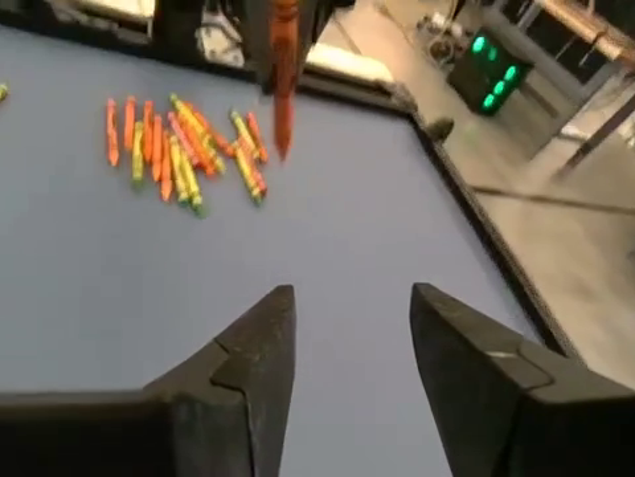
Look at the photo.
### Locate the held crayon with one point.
(283, 80)

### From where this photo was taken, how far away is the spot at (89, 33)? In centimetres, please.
Approximately 47 centimetres.

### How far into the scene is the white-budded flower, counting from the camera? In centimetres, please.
The camera can't see the white-budded flower from here.

